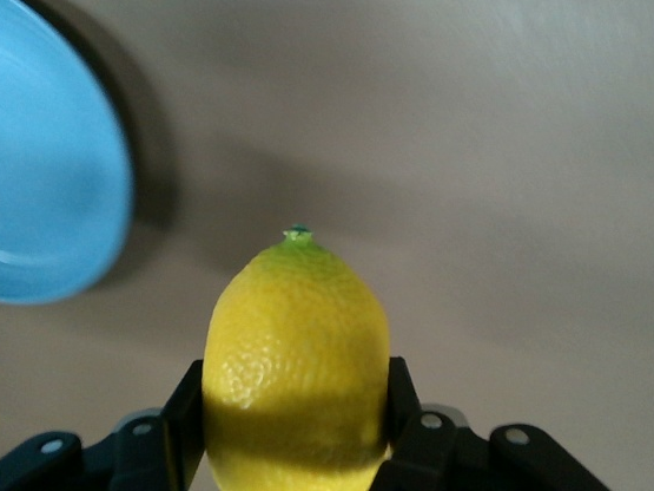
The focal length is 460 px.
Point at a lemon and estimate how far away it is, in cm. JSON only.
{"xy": [296, 358], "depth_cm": 11.4}
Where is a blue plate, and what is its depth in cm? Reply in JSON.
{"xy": [41, 171], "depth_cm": 27.1}
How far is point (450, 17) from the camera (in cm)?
21.9
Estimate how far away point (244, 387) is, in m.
0.114
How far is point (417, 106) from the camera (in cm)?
23.8
